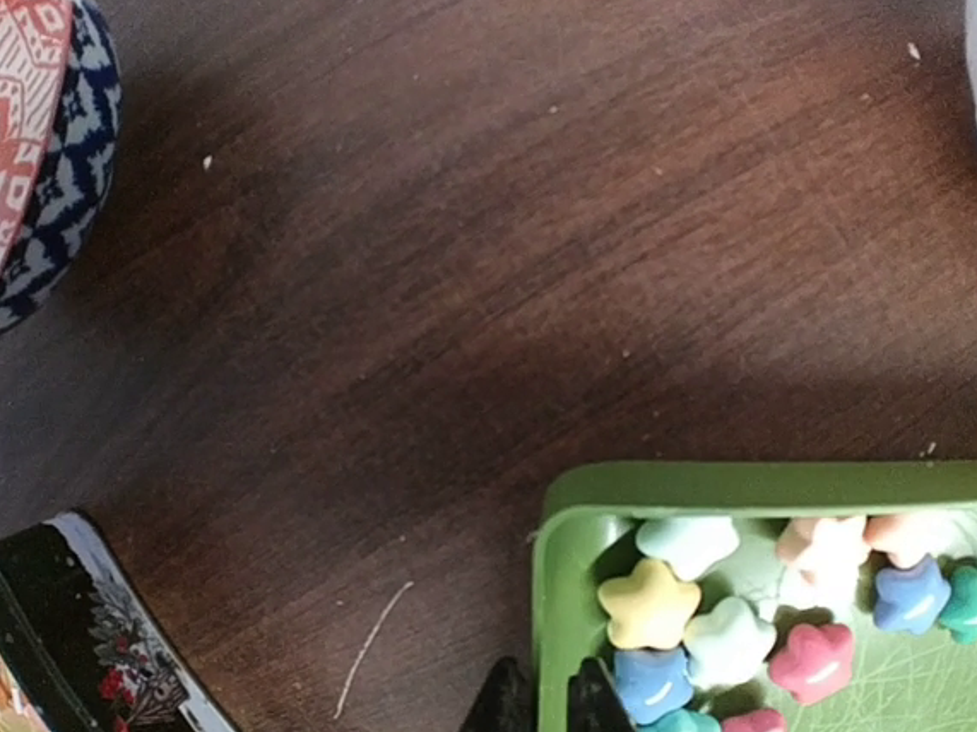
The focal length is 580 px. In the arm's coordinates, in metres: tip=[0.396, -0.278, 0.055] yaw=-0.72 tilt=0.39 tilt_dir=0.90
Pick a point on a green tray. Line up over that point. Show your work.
Green tray: pixel (750, 484)
Spot straight below the gripper: (551, 617)
Error right in the image ~ 0.042 m
Error up in the image ~ 0.031 m
Image right, in the arm's axes = (cos(yaw), sin(yaw)) = (cos(-0.72), sin(-0.72)) = (0.752, -0.659)
Image up, in the arm's axes = (-sin(yaw), cos(yaw)) = (0.659, 0.752)
Move = error right * image right + error up * image up = 0.042 * (0.752, -0.659) + 0.031 * (0.659, 0.752) = (0.052, -0.004) m
New position = tip + move = (0.396, -0.278) + (0.052, -0.004) = (0.448, -0.282) m
Distance to move = sqrt(0.052**2 + (-0.004)**2) = 0.052 m
Lined up before moving (within 0.02 m)? 0.052 >= 0.02, so no
